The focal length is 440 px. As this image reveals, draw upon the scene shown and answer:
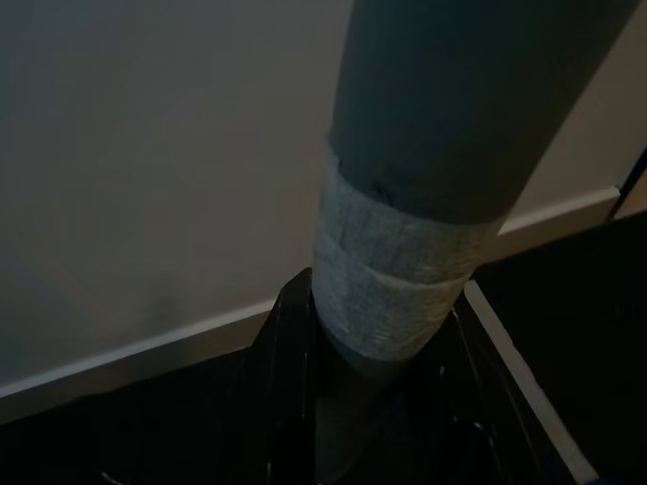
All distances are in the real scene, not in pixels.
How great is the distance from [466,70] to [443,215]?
0.66 inches

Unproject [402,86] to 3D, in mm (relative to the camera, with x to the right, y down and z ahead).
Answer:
(9, -18, 51)

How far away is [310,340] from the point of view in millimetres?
68

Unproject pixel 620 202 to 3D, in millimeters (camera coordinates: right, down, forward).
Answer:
(573, -76, 831)

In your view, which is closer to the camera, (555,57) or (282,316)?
(555,57)

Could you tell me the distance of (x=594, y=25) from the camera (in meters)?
0.044

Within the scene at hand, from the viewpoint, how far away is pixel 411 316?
0.206 feet

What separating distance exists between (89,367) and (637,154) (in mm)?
984

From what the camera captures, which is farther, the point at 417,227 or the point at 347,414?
the point at 347,414

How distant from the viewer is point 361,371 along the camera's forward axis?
7.2cm

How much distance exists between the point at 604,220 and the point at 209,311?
0.771 m

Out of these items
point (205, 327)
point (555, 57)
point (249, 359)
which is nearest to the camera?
point (555, 57)

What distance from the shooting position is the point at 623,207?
845mm

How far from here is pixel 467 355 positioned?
2.62 inches

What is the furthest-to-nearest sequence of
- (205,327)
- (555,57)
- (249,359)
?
(205,327), (249,359), (555,57)

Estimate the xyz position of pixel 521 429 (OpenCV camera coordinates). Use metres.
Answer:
(0.028, 0.026, 0.061)

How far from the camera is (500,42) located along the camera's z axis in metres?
0.046

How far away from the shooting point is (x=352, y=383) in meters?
0.075

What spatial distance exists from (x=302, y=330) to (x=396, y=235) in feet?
0.079

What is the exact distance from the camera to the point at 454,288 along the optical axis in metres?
0.062

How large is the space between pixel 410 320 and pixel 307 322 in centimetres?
1.7

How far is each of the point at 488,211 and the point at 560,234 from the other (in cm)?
91.1

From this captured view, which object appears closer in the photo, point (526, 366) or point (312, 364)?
point (312, 364)
